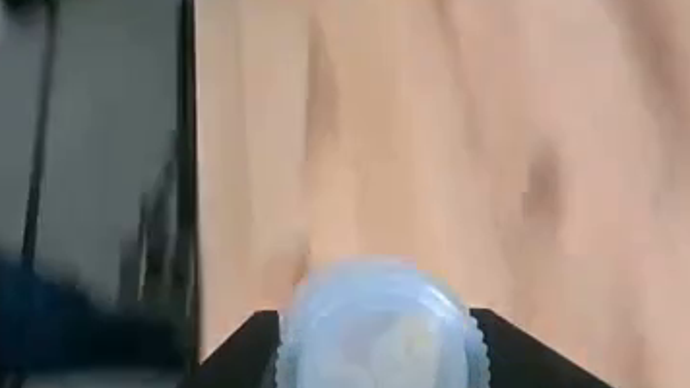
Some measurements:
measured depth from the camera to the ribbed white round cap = 3.4 inches
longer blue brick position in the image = can't see any longer blue brick
